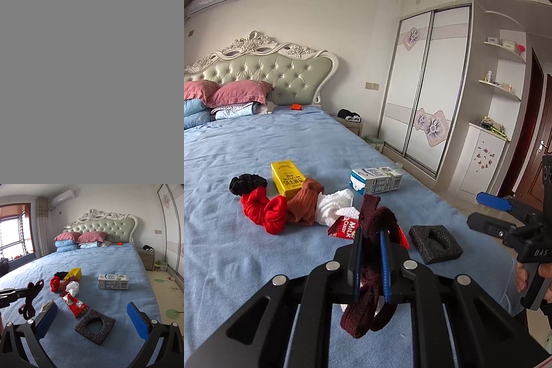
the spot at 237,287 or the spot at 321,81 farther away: spot at 321,81
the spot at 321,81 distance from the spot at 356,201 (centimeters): 187.1
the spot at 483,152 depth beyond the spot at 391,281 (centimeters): 126.2
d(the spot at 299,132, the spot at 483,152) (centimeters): 149.7
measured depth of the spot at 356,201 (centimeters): 33.0
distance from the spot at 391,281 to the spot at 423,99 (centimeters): 190.5
